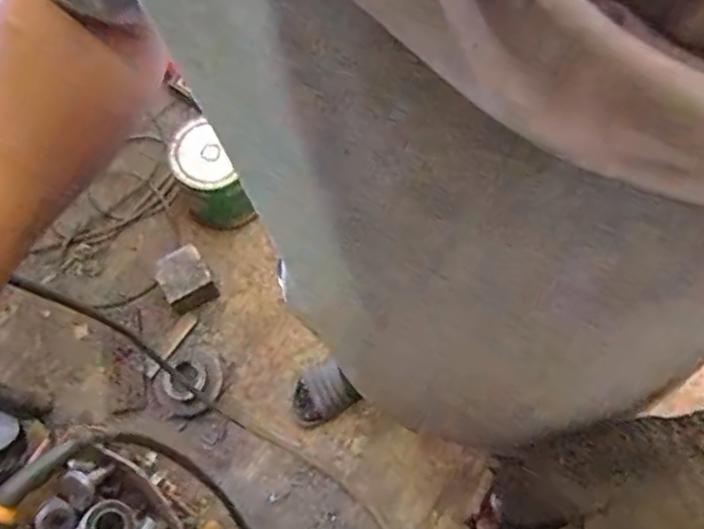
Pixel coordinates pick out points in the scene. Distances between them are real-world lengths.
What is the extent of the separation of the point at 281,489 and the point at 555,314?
3.553ft

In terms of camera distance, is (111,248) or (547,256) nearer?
(547,256)

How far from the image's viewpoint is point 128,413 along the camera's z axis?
4.110 feet

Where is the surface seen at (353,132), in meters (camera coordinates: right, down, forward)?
(0.001, -0.049, 0.227)

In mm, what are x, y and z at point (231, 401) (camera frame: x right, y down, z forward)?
(-250, 285, 1271)

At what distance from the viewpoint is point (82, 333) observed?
1317 millimetres

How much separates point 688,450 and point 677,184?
16.6 cm

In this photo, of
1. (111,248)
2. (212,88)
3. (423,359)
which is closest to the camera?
(212,88)

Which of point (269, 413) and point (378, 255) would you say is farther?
point (269, 413)

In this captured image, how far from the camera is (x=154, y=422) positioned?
125.7 cm

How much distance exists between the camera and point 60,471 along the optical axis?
1.039 m

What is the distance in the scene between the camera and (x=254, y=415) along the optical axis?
4.176 ft

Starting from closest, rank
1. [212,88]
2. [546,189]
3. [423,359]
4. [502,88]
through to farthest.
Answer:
1. [502,88]
2. [546,189]
3. [212,88]
4. [423,359]

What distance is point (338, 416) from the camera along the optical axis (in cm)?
125.9

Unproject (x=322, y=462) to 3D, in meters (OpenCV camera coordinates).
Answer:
(-0.059, 0.400, 1.237)

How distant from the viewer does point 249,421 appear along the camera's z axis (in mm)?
1268

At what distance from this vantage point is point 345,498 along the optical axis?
1209 mm

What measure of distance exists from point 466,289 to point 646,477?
0.423 ft

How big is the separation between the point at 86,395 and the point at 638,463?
1.233m

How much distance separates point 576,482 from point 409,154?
0.190 metres

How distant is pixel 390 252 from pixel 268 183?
0.216ft

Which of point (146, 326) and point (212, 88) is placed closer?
point (212, 88)

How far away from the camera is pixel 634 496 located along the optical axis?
28.8 cm
